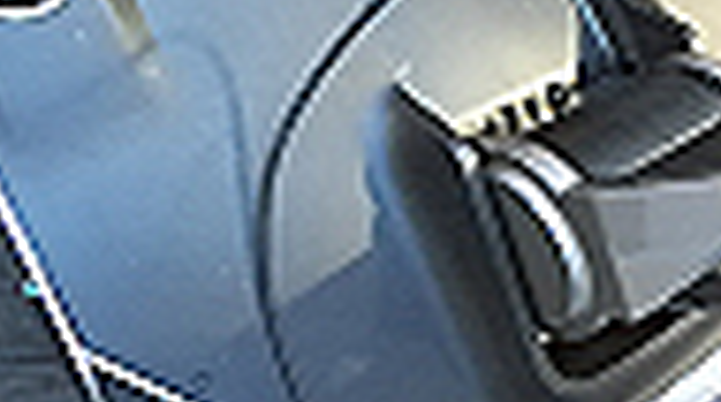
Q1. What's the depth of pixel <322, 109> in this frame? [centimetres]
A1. 40.3 centimetres or so.

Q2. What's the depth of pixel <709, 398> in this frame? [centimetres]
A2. 48.1 centimetres or so.

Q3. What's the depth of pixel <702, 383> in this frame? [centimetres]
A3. 48.2 centimetres or so.

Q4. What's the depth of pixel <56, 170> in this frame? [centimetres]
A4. 35.2 centimetres or so.

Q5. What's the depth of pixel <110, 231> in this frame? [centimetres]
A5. 35.8 centimetres or so.

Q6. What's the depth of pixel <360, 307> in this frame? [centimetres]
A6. 39.8 centimetres or so.

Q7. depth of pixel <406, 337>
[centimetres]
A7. The depth is 40.6 centimetres.

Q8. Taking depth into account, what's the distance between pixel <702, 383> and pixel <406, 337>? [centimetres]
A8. approx 24.5 centimetres

